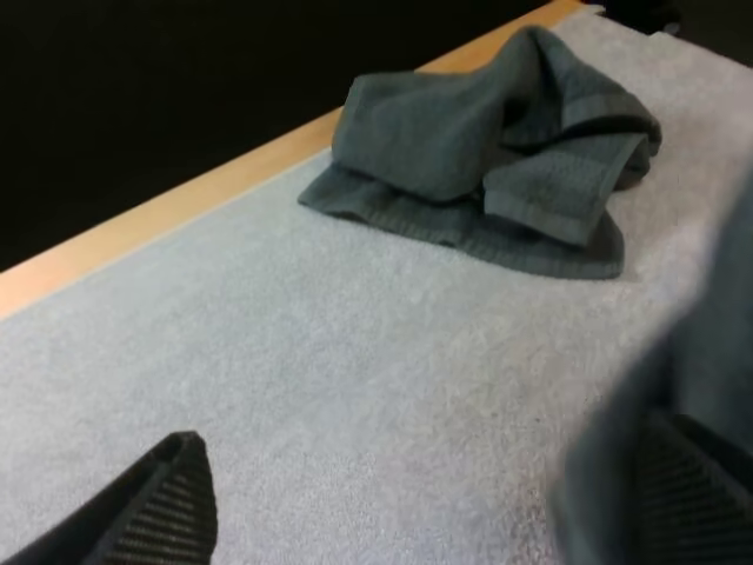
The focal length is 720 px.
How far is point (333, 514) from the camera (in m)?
0.419
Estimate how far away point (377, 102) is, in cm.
64.5
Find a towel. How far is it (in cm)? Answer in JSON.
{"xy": [498, 161], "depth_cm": 55.3}
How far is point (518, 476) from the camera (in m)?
0.421
